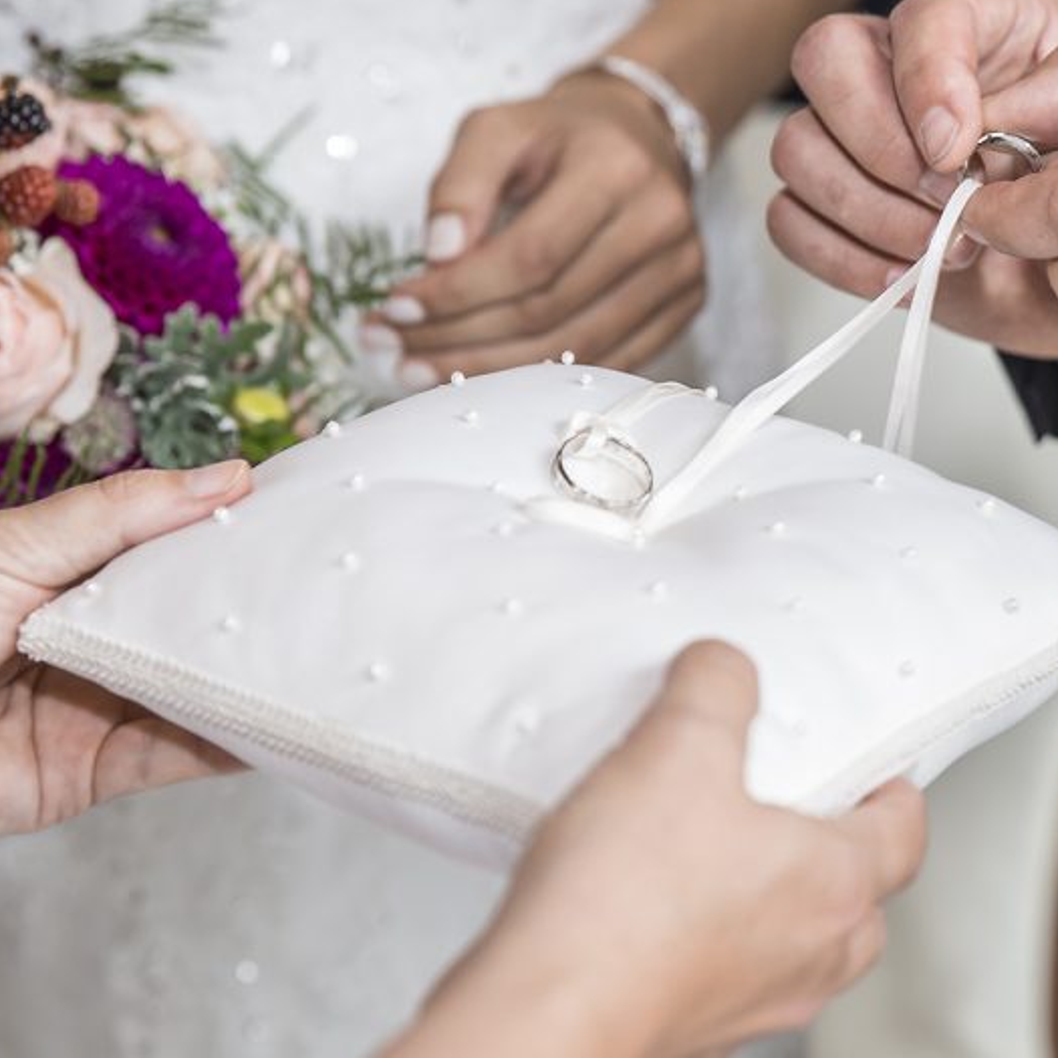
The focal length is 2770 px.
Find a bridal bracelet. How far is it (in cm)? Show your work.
Pixel: (668, 107)
Endpoints: (617, 55), (708, 158)
Size in the image = sqrt((708 - 617)^2 + (158 - 55)^2) = 137 px
True size: about 4.1 cm
Distance = focal length * true size / size in the image = 2770 * 4.1 / 137 = 82.9 cm
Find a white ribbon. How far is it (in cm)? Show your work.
Pixel: (819, 365)
Endpoints: (637, 522), (980, 184)
Size in the image = sqrt((980 - 637)^2 + (522 - 184)^2) = 482 px
True size: about 10.5 cm
Distance = focal length * true size / size in the image = 2770 * 10.5 / 482 = 60.3 cm
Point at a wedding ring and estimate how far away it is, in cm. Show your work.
Pixel: (603, 472)
Endpoints: (557, 454), (653, 490)
Size in the image = sqrt((653 - 557)^2 + (490 - 454)^2) = 103 px
True size: about 2.2 cm
Distance = focal length * true size / size in the image = 2770 * 2.2 / 103 = 59.2 cm
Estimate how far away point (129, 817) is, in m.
0.804
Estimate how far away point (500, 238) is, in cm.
76.1
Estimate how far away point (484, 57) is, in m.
0.842
